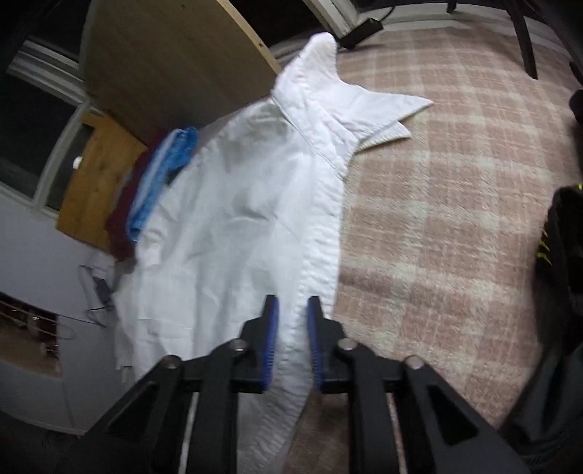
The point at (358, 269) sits 13.6 cm from the camera.
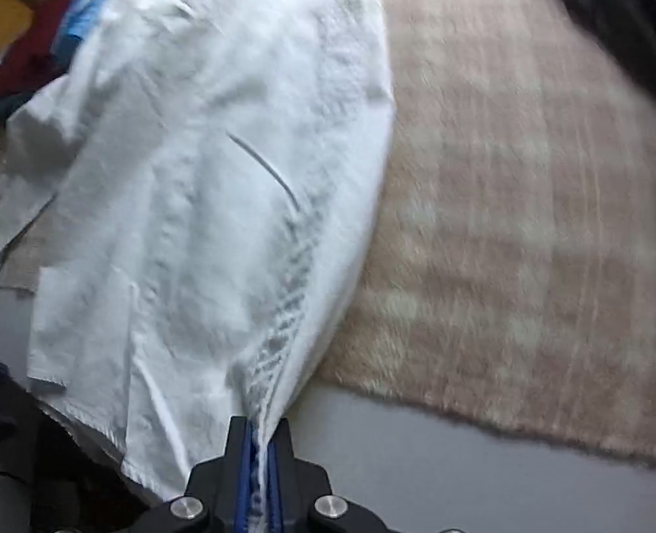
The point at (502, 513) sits 11.5 cm from the camera.
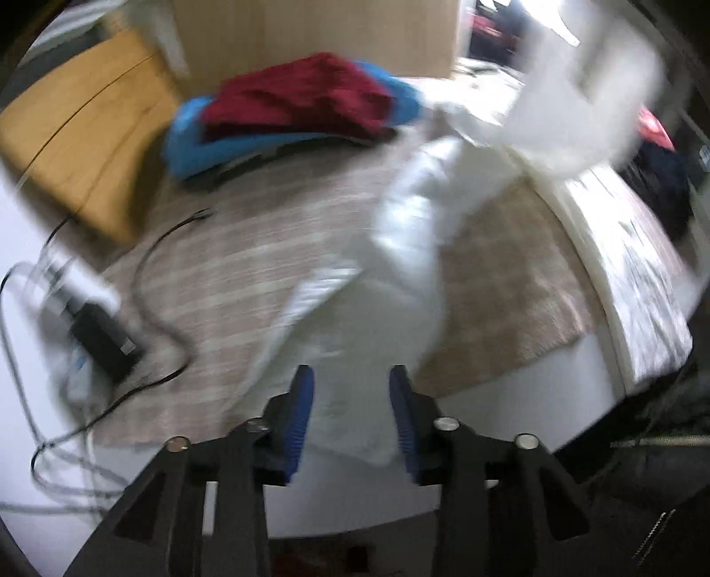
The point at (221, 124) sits 19.9 cm from the camera.
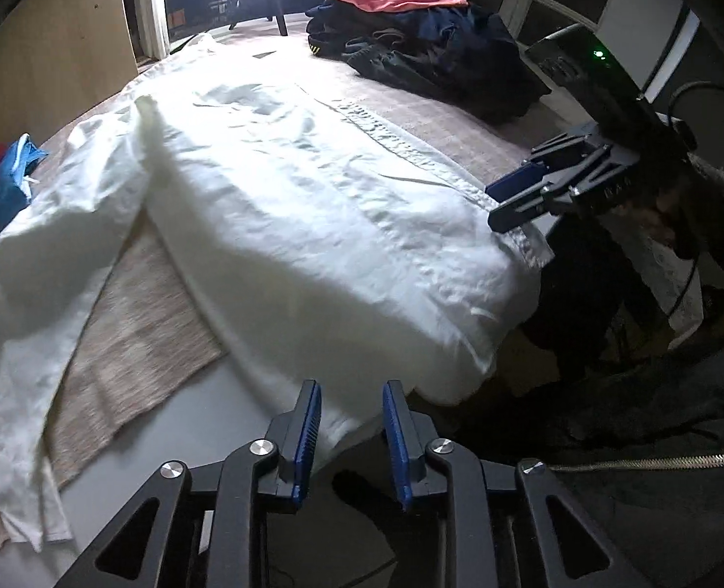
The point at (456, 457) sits 6.8 cm from the camera.
